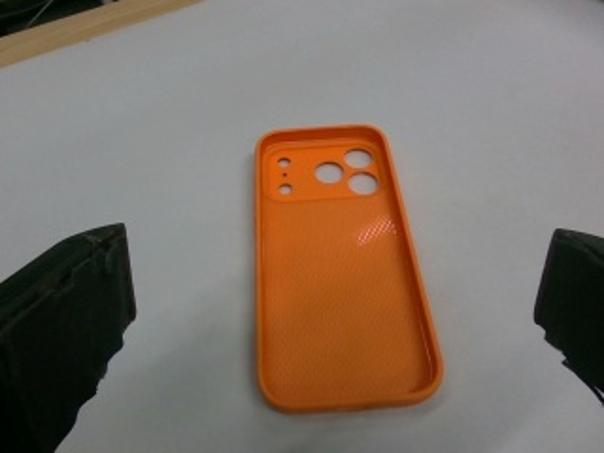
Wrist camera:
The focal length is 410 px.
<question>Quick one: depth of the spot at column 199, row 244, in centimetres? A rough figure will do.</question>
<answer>21</answer>
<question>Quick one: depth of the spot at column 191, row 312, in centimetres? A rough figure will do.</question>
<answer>19</answer>
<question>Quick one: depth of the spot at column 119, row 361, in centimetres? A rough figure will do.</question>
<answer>18</answer>
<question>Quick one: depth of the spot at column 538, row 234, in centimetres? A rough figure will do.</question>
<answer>21</answer>
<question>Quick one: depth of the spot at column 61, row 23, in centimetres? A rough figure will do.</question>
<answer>39</answer>
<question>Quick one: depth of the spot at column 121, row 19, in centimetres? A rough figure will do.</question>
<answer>39</answer>
